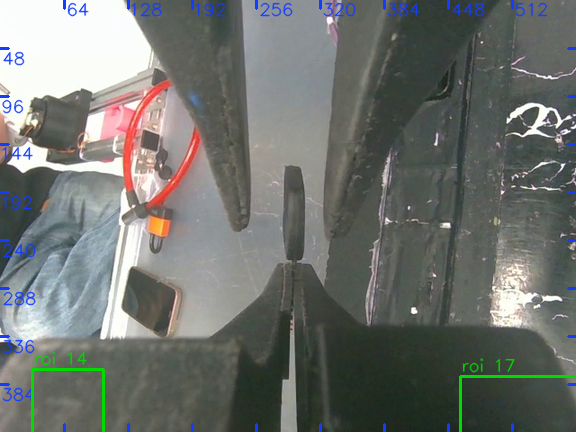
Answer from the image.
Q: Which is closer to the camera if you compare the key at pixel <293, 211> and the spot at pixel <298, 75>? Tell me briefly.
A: Looks like the key at pixel <293, 211>.
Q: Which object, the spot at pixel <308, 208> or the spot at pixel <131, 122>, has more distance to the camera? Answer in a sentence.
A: The spot at pixel <131, 122> is the farther one.
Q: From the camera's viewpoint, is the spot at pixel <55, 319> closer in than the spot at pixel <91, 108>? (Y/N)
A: Y
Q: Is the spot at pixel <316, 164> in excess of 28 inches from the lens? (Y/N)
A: N
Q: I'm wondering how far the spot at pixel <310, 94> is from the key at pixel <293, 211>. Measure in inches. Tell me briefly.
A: Around 14.1 inches.
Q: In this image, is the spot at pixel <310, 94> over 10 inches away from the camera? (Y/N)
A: Y
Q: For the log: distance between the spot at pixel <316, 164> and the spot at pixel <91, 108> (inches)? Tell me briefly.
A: ~26.1 inches
